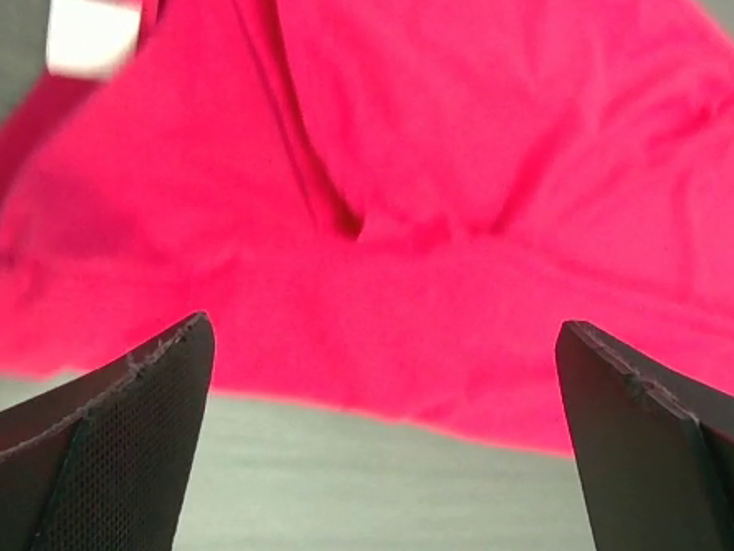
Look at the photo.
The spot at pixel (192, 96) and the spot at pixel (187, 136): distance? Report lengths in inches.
0.6 in.
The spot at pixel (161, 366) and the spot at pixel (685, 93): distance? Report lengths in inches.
15.4 in.
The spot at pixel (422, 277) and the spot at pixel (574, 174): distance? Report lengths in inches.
4.5 in.
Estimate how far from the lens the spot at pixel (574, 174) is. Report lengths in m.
0.367 m.
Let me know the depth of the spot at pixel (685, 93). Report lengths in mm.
399 mm.
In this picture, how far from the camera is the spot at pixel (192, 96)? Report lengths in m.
0.263 m.
